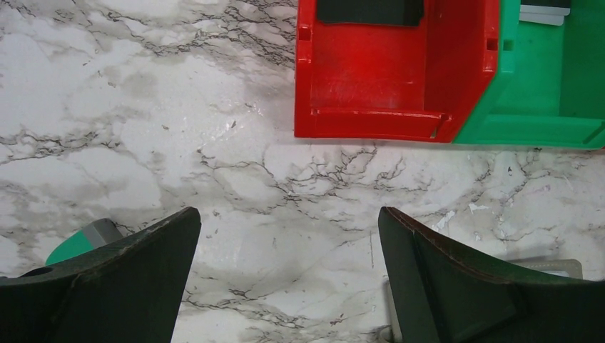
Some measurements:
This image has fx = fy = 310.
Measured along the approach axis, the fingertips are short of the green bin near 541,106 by 13.2 centimeters.
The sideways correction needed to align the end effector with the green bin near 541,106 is 21.2 centimeters to the right.
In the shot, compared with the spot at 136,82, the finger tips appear lower.
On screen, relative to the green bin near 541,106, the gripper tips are lower.
